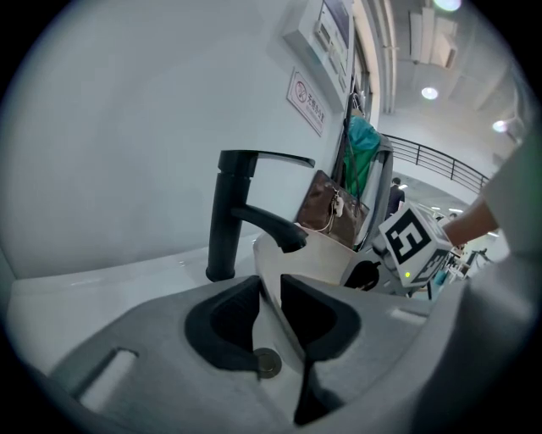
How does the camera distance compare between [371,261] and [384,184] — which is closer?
[371,261]

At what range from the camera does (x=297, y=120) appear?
325 mm

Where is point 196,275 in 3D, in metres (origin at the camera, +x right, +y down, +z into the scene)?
(-0.111, 0.088, 0.166)

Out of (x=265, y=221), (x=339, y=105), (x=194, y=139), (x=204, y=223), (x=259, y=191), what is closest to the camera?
(x=265, y=221)

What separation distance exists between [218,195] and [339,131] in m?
0.650

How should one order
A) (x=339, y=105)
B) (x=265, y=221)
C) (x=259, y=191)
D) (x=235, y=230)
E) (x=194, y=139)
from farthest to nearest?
(x=339, y=105)
(x=259, y=191)
(x=194, y=139)
(x=235, y=230)
(x=265, y=221)

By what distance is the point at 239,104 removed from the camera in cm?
19.3

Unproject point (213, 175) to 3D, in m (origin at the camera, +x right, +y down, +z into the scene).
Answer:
(-0.103, -0.073, 0.217)

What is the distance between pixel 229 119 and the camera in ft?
0.638

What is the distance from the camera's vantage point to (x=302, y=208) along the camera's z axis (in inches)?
20.21

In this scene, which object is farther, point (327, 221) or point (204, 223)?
point (327, 221)

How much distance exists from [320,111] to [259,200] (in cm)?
42.2

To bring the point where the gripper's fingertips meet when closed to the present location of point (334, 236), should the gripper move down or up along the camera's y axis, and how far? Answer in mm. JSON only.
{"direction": "down", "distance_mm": 35}

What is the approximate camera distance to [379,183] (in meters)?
0.595

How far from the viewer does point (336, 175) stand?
1.792 feet

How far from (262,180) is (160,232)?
0.247 m

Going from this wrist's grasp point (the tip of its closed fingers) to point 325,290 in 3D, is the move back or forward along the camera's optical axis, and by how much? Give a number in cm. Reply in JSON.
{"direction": "back", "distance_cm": 3.8}

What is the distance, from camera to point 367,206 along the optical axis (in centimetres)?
57.0

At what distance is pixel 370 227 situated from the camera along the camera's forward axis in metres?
0.645

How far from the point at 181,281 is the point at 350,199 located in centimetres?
64.4

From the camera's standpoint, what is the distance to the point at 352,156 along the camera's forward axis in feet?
1.731

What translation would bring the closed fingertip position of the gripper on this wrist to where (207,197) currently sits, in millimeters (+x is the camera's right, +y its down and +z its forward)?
(-125, -87, 112)

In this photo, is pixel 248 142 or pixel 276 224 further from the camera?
pixel 248 142

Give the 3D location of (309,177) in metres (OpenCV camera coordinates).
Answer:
(0.157, -0.155, 0.491)

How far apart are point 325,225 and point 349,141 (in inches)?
16.87

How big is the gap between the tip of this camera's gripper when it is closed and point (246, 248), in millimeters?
181

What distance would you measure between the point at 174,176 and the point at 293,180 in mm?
341
